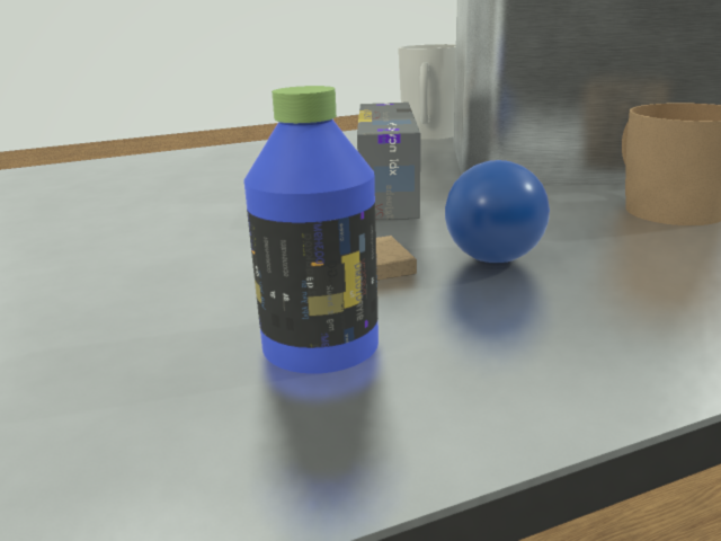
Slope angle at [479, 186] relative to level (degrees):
47
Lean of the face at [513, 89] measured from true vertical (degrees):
0
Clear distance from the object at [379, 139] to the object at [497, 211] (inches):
2.8
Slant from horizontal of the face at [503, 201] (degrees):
62
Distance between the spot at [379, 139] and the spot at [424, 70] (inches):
12.6
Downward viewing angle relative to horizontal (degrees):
23
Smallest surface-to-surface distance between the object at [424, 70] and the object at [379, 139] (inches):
5.4
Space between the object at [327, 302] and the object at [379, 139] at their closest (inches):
7.1
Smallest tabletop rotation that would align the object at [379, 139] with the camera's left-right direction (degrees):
89
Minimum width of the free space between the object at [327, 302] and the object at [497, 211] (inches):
3.8
